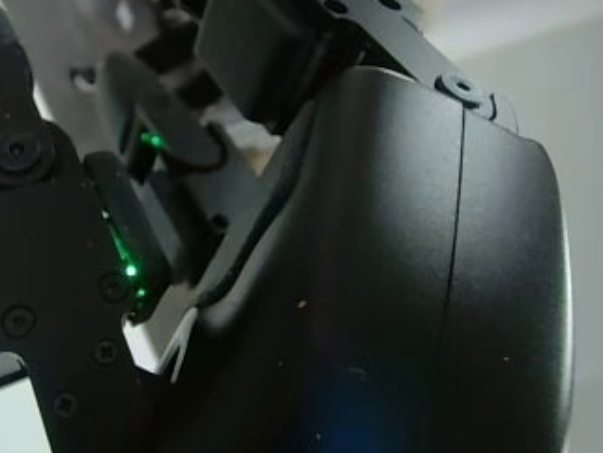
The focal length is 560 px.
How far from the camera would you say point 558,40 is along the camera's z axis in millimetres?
3098

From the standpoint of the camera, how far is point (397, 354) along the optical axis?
6.0 centimetres

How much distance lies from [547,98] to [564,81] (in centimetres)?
10.5

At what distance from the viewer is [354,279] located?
62 mm

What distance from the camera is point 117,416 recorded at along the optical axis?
67mm

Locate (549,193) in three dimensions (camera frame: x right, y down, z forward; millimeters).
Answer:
(30, -4, 80)

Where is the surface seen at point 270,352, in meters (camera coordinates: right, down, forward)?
(-0.003, 0.013, 0.059)

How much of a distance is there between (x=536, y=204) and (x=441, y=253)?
0.018m

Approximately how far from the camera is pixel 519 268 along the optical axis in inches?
2.83

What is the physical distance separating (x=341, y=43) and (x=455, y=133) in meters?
0.027

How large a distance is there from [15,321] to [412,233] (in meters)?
0.049

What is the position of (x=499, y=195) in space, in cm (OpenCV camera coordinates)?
(2.3, -0.4, 7.6)

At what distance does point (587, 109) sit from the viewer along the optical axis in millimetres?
3102

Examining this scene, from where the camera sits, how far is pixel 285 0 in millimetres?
94

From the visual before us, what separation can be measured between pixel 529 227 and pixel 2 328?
66 millimetres

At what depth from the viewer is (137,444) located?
0.067 metres

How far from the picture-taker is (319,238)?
0.064 metres
